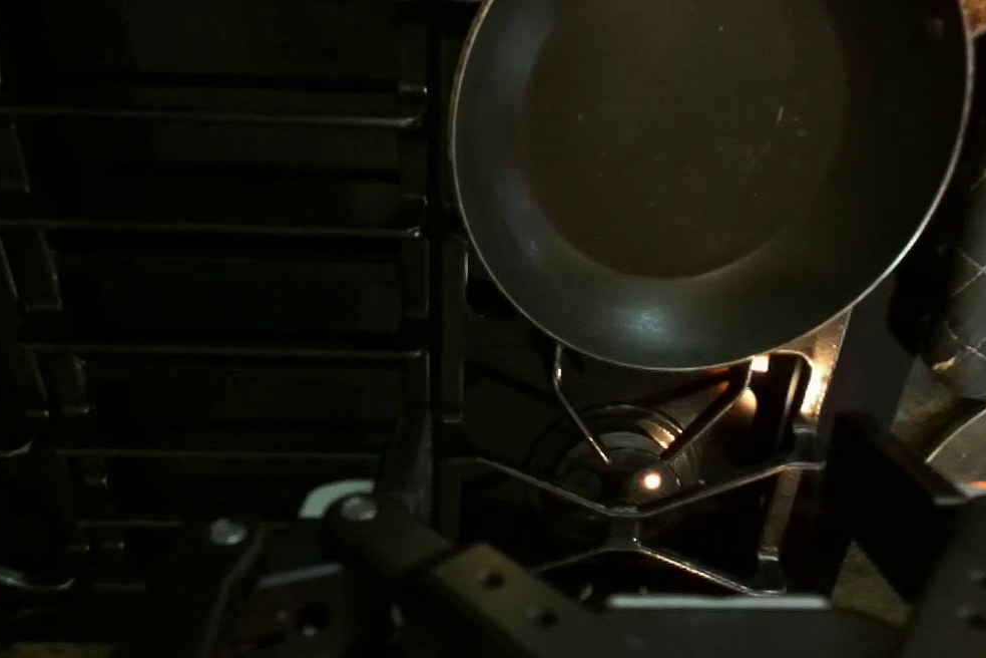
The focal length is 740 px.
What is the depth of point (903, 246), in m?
0.305
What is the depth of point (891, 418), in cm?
45.2
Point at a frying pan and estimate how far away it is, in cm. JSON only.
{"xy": [706, 141], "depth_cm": 32.3}
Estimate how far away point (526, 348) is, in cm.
41.0
